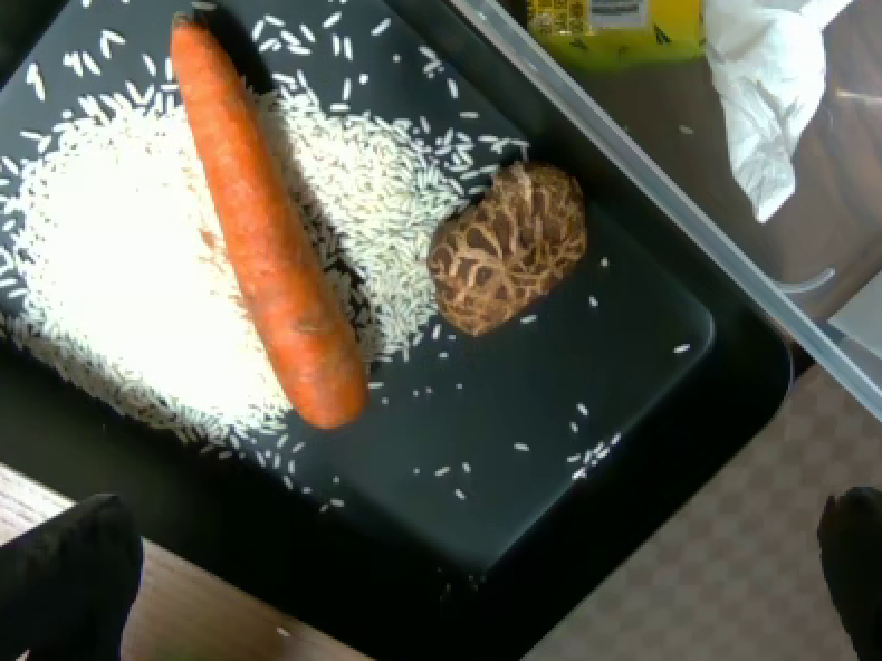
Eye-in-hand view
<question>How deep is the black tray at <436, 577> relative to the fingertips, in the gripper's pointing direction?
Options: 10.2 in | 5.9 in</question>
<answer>5.9 in</answer>
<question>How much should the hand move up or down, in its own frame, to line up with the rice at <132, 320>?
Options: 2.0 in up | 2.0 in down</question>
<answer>2.0 in down</answer>
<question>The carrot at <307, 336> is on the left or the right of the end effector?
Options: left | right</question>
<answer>left</answer>
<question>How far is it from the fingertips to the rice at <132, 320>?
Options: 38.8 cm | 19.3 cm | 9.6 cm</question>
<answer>19.3 cm</answer>
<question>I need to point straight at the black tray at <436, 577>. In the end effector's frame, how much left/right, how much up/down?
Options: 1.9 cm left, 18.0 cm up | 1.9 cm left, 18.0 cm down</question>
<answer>1.9 cm left, 18.0 cm down</answer>
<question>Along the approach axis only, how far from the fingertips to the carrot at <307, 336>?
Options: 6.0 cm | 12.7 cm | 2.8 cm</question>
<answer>12.7 cm</answer>
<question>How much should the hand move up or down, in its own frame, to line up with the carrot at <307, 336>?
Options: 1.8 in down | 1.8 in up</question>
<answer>1.8 in down</answer>
